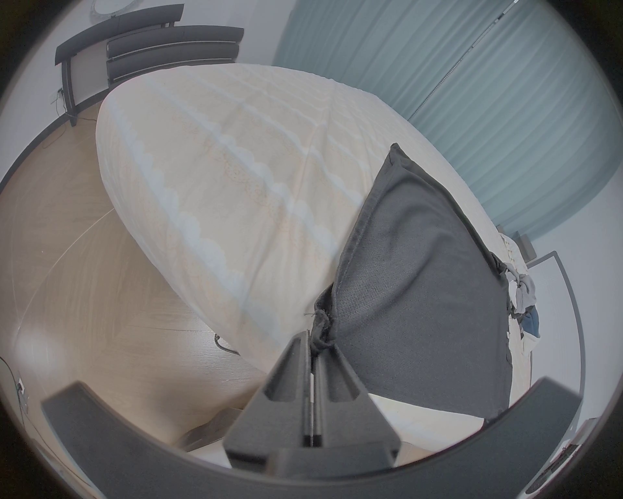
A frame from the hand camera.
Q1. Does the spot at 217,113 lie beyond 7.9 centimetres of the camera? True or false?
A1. true

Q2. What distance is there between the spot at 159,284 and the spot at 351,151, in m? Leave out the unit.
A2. 0.586

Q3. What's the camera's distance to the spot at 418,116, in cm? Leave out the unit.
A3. 101.1

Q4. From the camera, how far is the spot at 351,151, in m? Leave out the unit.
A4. 0.229

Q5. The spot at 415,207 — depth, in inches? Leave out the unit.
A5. 8.3

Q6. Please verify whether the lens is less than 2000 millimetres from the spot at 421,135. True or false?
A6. true

